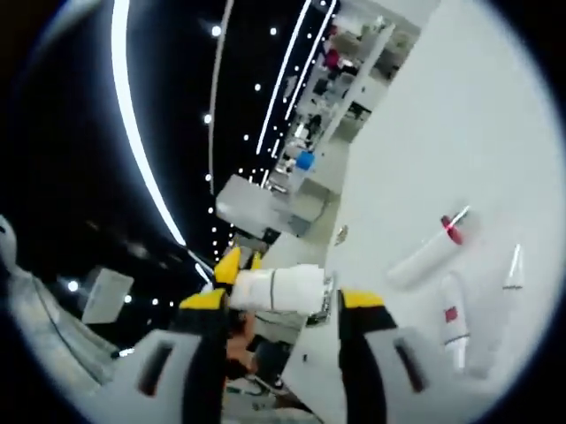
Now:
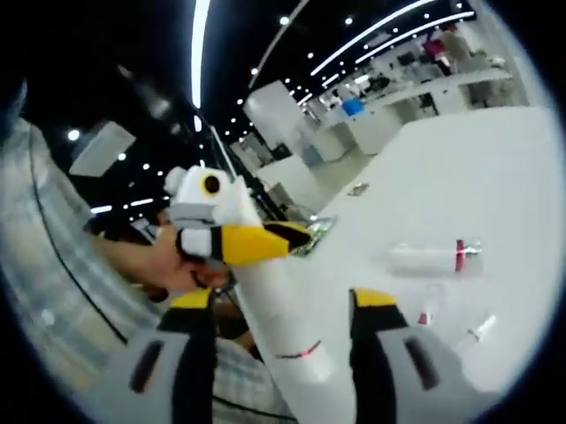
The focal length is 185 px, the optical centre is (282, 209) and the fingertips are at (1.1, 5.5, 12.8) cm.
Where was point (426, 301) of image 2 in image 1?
[447, 294]
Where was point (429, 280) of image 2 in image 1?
[439, 273]
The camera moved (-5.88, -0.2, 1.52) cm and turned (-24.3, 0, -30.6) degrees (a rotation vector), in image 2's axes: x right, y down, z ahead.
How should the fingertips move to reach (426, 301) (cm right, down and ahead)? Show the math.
In image 1: (447, 294)
Lens distortion: too large to triangulate
Estimated depth ≈ 15.5 cm
Right of the camera ≈ 17.9 cm
Down from the camera ≈ 11.5 cm
From the fingertips = (right, down, depth) - fingertips = (17.9, 11.5, 15.5) - (1.1, 5.5, 12.8) = (16.8, 6.0, 2.7) cm
Would closing now pinch that exact spot? no
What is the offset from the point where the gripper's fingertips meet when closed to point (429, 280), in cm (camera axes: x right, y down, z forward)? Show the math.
In image 1: (439, 273)
Lens distortion: too large to triangulate
Estimated depth ≈ 19.0 cm
Right of the camera ≈ 21.3 cm
Down from the camera ≈ 10.3 cm
From the fingertips = (right, down, depth) - fingertips = (21.3, 10.3, 19.0) - (1.1, 5.5, 12.8) = (20.2, 4.8, 6.2) cm
Would closing now pinch that exact spot? no
